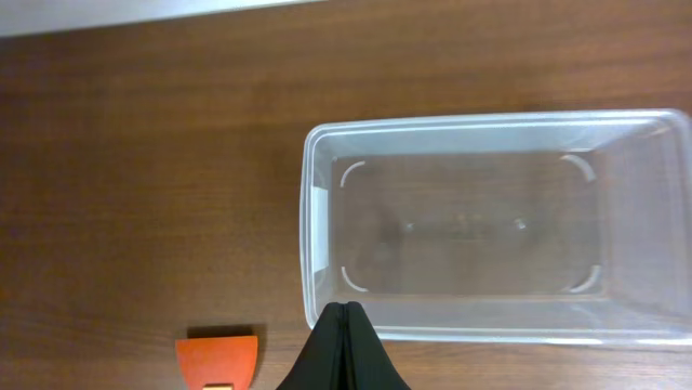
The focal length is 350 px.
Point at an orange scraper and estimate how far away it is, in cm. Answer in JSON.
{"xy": [217, 359], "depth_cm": 39.7}
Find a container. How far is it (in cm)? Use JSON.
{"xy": [495, 223], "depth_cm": 38.4}
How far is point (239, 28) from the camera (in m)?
0.43
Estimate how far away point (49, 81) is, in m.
0.46
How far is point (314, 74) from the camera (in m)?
0.42
